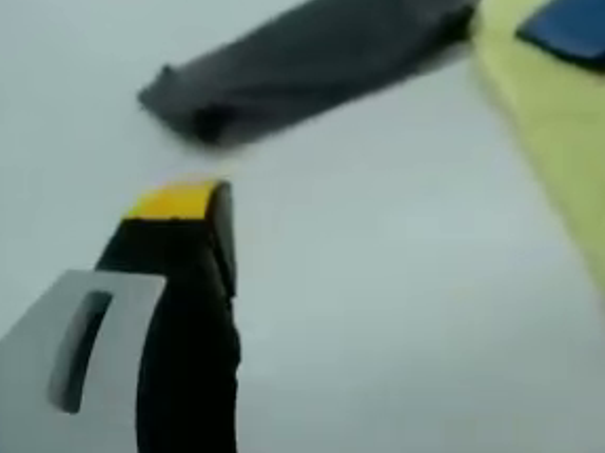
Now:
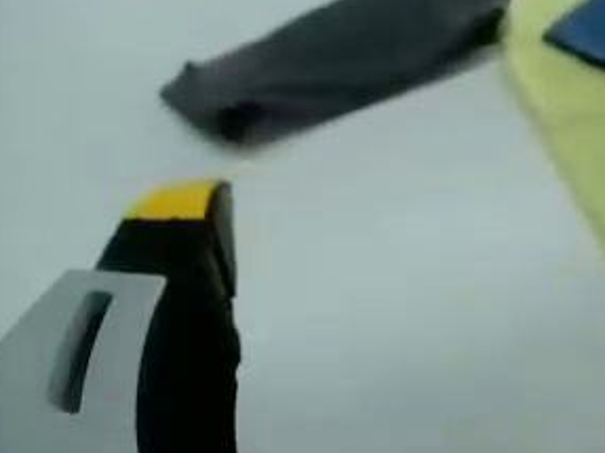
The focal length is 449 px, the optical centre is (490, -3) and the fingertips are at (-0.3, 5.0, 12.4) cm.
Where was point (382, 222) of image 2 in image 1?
[356, 221]
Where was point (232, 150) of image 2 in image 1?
[208, 151]
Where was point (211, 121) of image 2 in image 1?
[188, 123]
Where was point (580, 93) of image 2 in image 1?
[553, 89]
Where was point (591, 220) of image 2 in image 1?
[564, 216]
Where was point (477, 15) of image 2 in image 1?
[448, 13]
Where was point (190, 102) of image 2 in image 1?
[168, 104]
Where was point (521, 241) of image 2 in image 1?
[494, 239]
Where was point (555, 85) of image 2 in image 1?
[527, 81]
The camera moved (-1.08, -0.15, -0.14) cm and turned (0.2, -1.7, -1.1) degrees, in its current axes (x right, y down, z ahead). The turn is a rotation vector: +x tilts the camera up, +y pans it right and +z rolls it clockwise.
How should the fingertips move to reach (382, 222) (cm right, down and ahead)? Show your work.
Same point in image 1: (356, 221)
Lens distortion: too large to triangulate
Depth by eye ≈ 21.0 cm
Right of the camera ≈ -5.7 cm
Down from the camera ≈ 11.8 cm
Offset = (right, down, depth) − fingertips = (-5.7, 11.8, 21.0) − (-0.3, 5.0, 12.4) = (-5.4, 6.8, 8.6) cm
Is that point where the fingertips would close? no
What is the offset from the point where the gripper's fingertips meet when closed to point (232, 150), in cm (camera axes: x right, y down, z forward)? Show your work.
Same point in image 1: (208, 151)
Lens distortion: too large to triangulate
Depth by eye ≈ 23.9 cm
Right of the camera ≈ -16.4 cm
Down from the camera ≈ 9.7 cm
Offset = (right, down, depth) − fingertips = (-16.4, 9.7, 23.9) − (-0.3, 5.0, 12.4) = (-16.1, 4.7, 11.5) cm
Is that point where the fingertips would close? no
